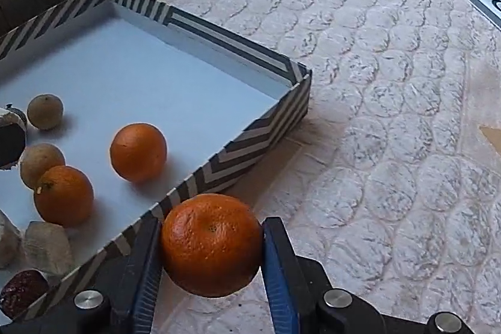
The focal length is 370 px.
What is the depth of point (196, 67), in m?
0.27
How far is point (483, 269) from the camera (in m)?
0.15
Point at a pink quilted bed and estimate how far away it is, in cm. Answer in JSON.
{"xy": [412, 188], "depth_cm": 18.7}
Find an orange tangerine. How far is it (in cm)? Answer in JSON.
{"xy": [210, 244], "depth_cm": 10.3}
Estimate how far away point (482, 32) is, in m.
0.29
